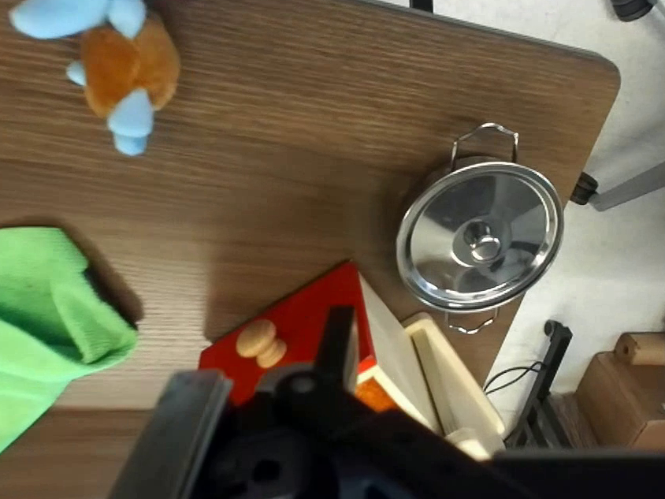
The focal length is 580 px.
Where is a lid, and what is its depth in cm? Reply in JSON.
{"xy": [479, 236], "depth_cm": 35.4}
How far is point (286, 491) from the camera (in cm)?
10.3
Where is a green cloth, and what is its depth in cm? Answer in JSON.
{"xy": [17, 329], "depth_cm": 33.9}
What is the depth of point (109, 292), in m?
0.349
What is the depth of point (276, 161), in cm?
32.2
